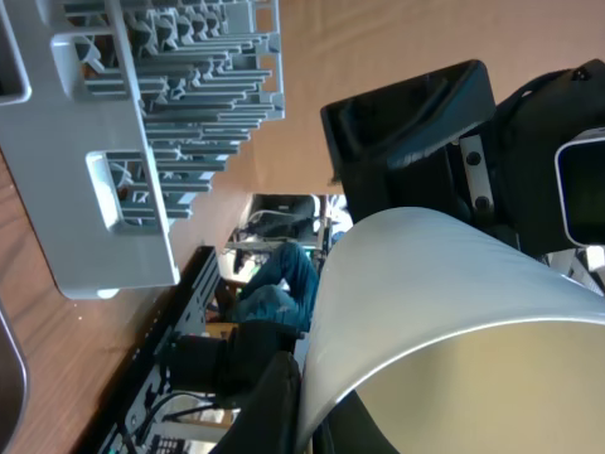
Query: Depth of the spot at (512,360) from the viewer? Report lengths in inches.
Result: Depth: 4.3 in.
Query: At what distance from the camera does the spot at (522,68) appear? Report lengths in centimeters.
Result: Close to 77.9 cm.
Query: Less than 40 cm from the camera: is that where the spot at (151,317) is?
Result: No
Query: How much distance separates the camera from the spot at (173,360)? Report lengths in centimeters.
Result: The spot at (173,360) sits about 45.3 cm away.
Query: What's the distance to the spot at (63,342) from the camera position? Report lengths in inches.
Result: Estimated at 13.2 in.
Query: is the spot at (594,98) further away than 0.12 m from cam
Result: Yes
